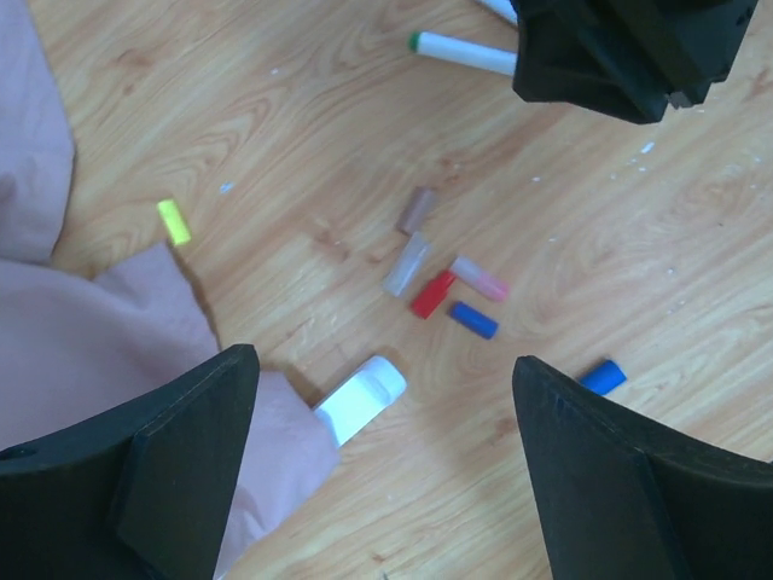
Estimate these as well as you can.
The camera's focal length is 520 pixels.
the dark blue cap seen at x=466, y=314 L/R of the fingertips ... right
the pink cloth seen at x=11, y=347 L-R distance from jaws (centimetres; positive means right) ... -24.6
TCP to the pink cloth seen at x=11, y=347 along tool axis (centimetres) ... 10.5
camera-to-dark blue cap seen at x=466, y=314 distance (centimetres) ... 33.5
